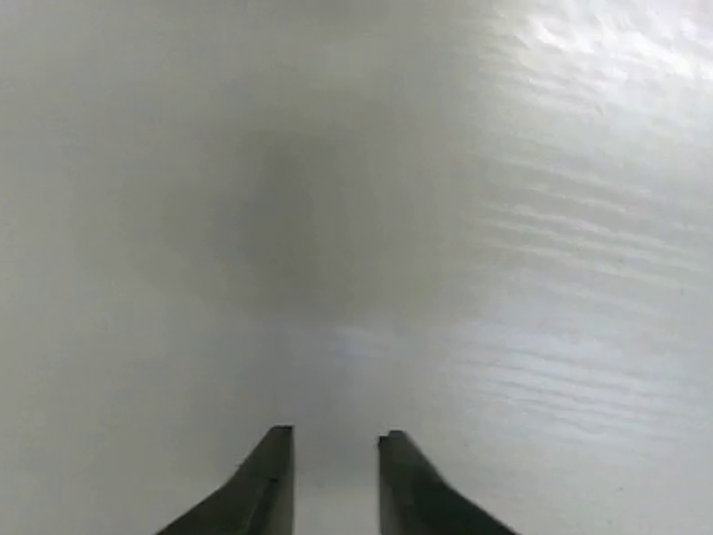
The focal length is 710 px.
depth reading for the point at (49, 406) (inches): 7.4
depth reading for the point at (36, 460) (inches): 7.7
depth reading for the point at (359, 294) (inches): 6.7
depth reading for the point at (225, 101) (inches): 6.2
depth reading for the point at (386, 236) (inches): 6.5
